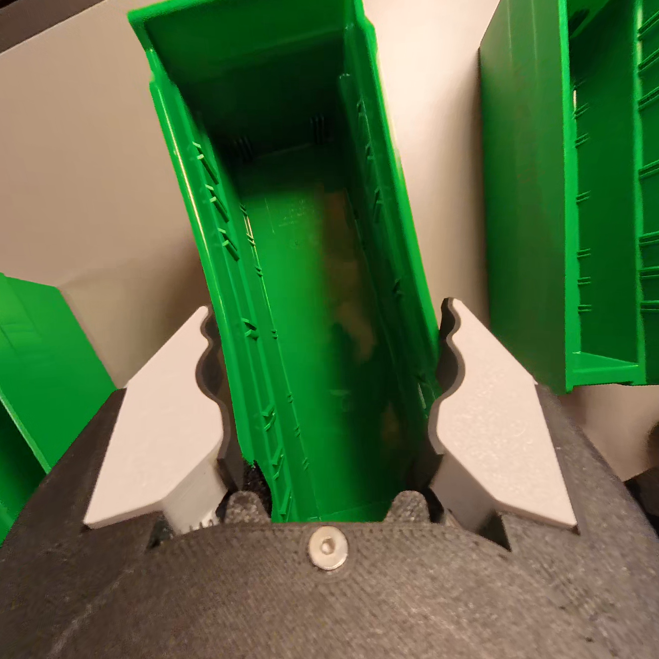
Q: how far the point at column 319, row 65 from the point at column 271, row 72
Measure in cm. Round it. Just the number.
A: 3
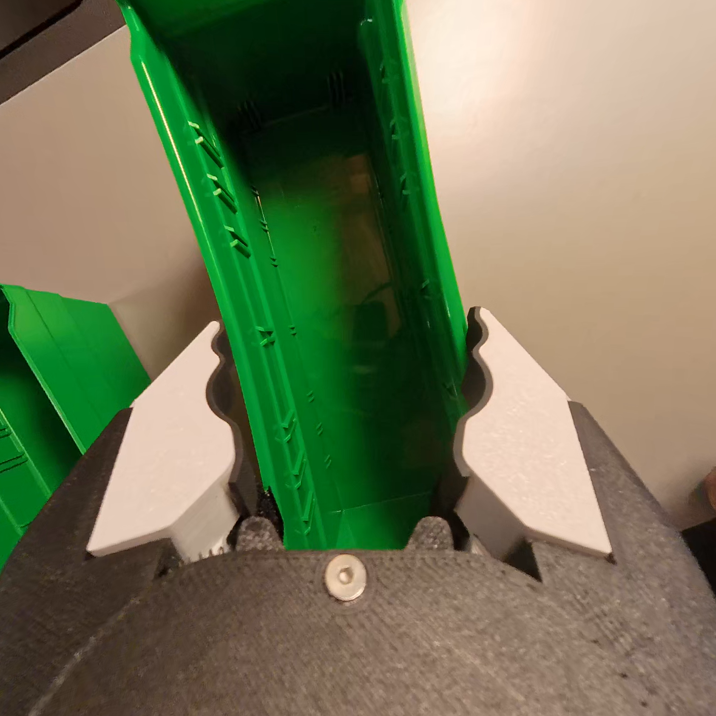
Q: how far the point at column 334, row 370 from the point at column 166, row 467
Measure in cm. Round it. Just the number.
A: 15
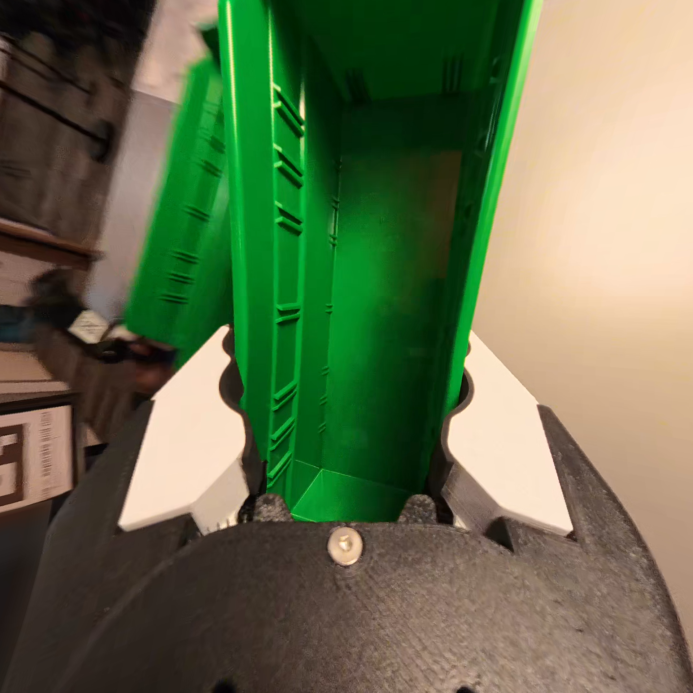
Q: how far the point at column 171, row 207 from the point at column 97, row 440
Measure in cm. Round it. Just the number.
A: 300
